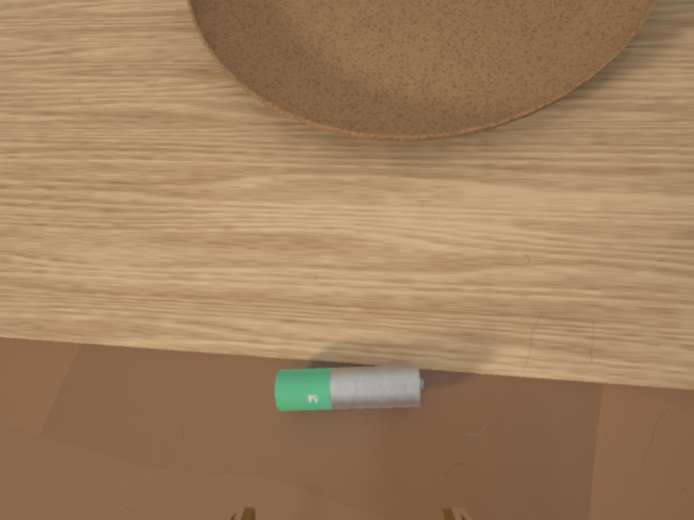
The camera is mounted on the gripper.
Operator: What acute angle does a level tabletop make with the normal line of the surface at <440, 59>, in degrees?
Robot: 90
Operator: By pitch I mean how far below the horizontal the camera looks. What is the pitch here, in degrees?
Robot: 71
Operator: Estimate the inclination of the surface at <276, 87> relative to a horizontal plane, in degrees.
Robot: 24
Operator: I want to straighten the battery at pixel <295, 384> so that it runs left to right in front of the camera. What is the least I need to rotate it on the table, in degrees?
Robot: 2
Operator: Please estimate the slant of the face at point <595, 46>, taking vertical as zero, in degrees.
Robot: 63
